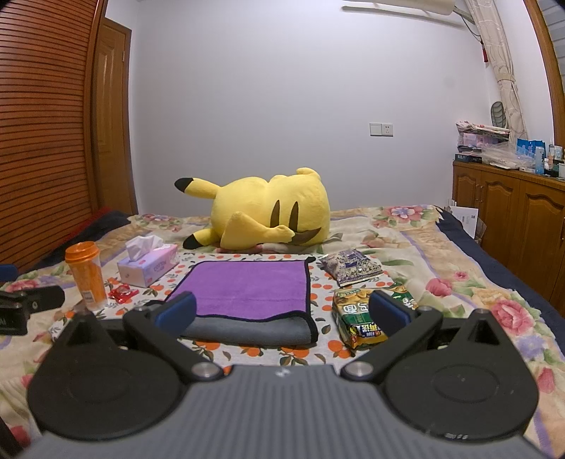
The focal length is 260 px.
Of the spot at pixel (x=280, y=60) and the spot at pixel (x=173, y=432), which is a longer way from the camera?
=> The spot at pixel (x=280, y=60).
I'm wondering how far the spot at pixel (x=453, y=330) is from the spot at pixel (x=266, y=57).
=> 199 centimeters.
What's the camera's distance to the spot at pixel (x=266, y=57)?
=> 158 centimeters.
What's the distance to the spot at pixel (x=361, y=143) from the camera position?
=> 171 centimeters.
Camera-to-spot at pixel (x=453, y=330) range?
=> 7 centimeters.
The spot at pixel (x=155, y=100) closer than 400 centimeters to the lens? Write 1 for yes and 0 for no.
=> 1
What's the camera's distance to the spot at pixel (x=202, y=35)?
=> 154 centimeters.
